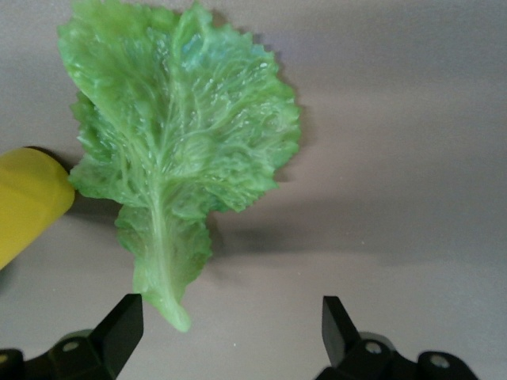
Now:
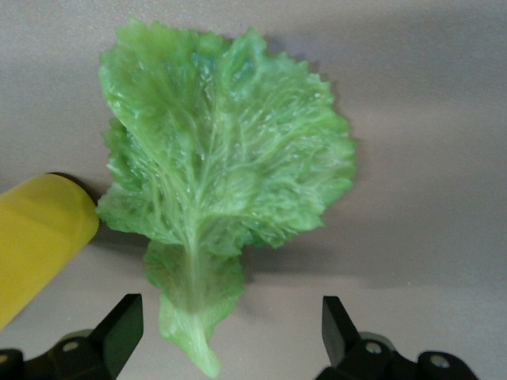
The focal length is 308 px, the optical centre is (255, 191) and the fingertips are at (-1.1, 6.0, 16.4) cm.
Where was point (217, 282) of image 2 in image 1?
[185, 244]
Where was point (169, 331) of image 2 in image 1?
[141, 289]
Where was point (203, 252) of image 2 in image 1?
[170, 215]
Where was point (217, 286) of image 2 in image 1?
[185, 248]
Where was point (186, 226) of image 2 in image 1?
[151, 190]
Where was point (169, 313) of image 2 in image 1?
[141, 273]
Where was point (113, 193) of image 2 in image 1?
[85, 164]
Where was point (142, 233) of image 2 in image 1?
[111, 198]
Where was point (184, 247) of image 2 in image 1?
[150, 210]
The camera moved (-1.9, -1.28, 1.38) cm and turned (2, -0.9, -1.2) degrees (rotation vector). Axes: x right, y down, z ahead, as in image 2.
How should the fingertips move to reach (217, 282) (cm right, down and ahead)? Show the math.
Same point in image 1: (185, 244)
Lens distortion: small
With the camera's turn undone = (185, 244) rotated by (-2, 0.9, 1.2) degrees = (188, 253)
Shift in x = 188 - 217 = -29 px
Pixels from centre = 188 - 255 = -67 px
Depth = (focal length · move right - pixels from centre · move ahead) / shift = (308 · (-1.9) - (-67) · 1.38) / (-29) = (-585.2 - (-92.46)) / (-29) = -492.74 / (-29) = 17.0 cm
Right of the camera = (x - centre x) · depth / focal length = (217 - 255) · 17.0 / 308 = -2.1 cm
Down from the camera = (y - centre y) · depth / focal length = (282 - 191) · 17.0 / 308 = 5.0 cm
Offset = (right, down, depth) - fingertips = (-2.1, 5.0, 17.0) - (-1.1, 6.0, 16.4) = (-1.0, -1.0, 0.6) cm
Between the fingers? maybe
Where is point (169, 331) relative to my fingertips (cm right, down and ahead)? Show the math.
Same point in image 1: (141, 289)
Lens distortion: small
With the camera's turn undone = (141, 289) rotated by (-2, 0.9, 1.2) degrees = (143, 298)
Shift in y = 298 - 331 = -33 px
Pixels from centre = 298 - 191 = 107 px
Depth = (focal length · move down - pixels from centre · move ahead) / shift = (308 · (-1.28) - 107 · 1.38) / (-33) = (-394.24 - 147.66) / (-33) = -541.9 / (-33) = 16.4 cm
Right of the camera = (x - centre x) · depth / focal length = (169 - 255) · 16.4 / 308 = -4.6 cm
Down from the camera = (y - centre y) · depth / focal length = (331 - 191) · 16.4 / 308 = 7.5 cm
Offset = (right, down, depth) - fingertips = (-4.6, 7.5, 16.4) - (-1.1, 6.0, 16.4) = (-3.5, 1.5, 0.0) cm
Between the fingers? maybe
